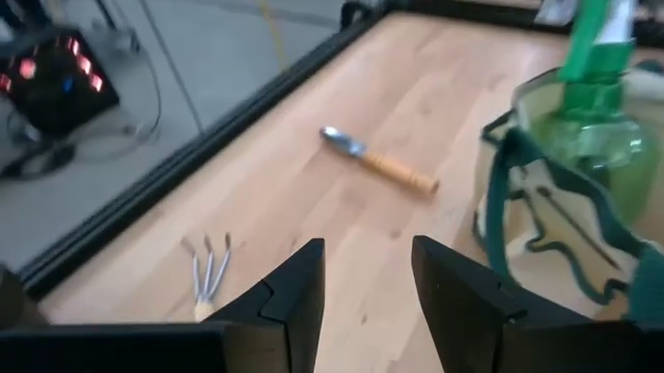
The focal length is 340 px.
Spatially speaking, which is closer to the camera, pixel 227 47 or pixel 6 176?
pixel 6 176

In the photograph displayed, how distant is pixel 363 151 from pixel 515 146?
20.7 centimetres

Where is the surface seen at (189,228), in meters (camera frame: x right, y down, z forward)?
(-0.150, 0.040, 0.345)

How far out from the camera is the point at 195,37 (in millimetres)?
2916

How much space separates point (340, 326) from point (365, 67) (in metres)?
0.429

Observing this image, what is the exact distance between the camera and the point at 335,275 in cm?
29.8

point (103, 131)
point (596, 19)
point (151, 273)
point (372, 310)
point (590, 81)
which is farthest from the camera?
point (103, 131)

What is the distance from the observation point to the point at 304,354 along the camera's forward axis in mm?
74

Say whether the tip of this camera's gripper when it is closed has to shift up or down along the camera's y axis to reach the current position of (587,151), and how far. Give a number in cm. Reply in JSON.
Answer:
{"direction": "up", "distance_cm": 4.4}

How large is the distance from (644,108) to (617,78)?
43 mm

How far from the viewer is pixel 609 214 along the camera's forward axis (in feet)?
0.500

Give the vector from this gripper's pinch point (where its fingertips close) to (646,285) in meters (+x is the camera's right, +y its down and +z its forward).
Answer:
(0.116, 0.020, 0.025)

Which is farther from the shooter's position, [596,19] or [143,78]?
[143,78]

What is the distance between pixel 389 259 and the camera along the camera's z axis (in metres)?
0.305

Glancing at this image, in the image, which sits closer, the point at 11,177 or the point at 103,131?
the point at 11,177

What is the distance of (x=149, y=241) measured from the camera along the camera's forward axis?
13.27 inches

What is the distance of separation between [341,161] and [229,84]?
2.133 m

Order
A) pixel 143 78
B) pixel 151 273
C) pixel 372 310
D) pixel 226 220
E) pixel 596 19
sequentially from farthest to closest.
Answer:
pixel 143 78 > pixel 226 220 > pixel 151 273 > pixel 372 310 > pixel 596 19

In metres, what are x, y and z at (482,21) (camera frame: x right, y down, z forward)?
(0.288, -0.328, 0.647)

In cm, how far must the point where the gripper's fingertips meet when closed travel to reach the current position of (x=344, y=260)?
20.3

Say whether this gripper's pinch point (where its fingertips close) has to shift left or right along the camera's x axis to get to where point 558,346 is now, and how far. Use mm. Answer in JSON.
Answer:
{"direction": "right", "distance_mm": 20}

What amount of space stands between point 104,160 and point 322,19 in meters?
2.128

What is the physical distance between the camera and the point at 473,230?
0.320m

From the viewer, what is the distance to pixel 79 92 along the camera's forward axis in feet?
6.510

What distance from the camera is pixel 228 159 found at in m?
0.419

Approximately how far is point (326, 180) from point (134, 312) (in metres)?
0.221

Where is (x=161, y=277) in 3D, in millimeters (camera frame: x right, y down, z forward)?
(-160, 81, 308)
